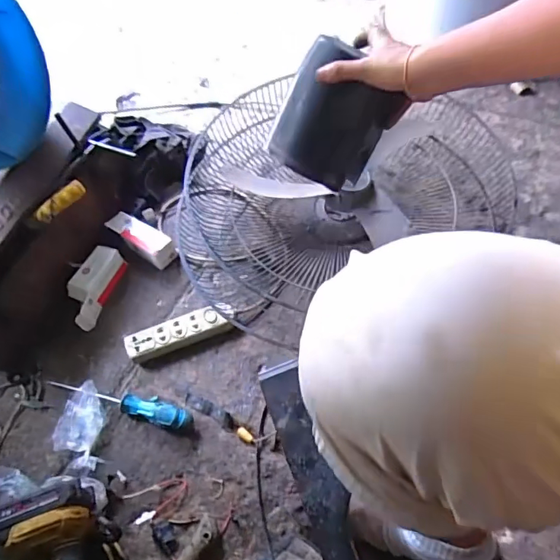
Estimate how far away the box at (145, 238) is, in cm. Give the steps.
Edge pixels: (114, 216), (174, 261)
Physical size ≈ 13.5 cm
Apparent size = √((174 − 114)² + (261 − 216)²) = 75 px
Focal length ≈ 460 px
Depth = focal length × physical size / apparent size = 460 × 13.5 / 75 = 82.8 cm
